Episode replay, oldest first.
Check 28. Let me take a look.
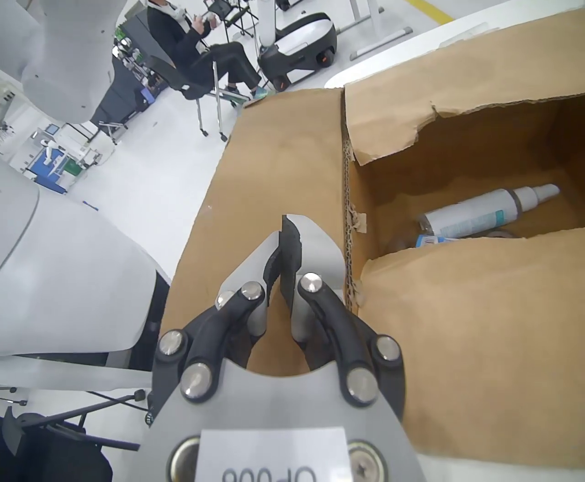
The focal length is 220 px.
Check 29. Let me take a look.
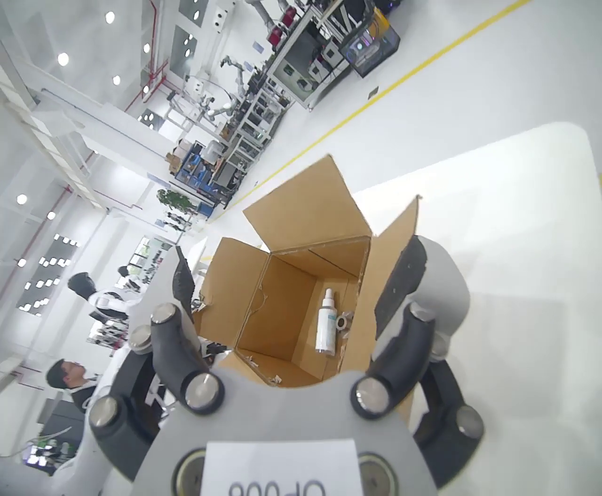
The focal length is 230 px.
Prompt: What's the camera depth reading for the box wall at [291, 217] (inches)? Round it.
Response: 16 inches

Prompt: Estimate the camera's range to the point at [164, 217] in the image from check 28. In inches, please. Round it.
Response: 76 inches

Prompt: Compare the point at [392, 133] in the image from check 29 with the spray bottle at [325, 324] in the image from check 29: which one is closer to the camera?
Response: The spray bottle at [325, 324] in the image from check 29

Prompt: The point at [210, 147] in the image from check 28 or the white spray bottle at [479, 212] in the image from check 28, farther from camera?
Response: The point at [210, 147] in the image from check 28

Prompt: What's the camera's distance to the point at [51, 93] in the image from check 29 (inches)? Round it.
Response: 194 inches

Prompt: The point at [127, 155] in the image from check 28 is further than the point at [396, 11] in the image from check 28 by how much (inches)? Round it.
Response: 59 inches

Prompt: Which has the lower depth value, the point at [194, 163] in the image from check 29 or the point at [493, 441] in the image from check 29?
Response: The point at [493, 441] in the image from check 29

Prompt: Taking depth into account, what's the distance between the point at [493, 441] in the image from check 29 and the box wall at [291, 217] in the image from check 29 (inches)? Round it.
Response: 16 inches

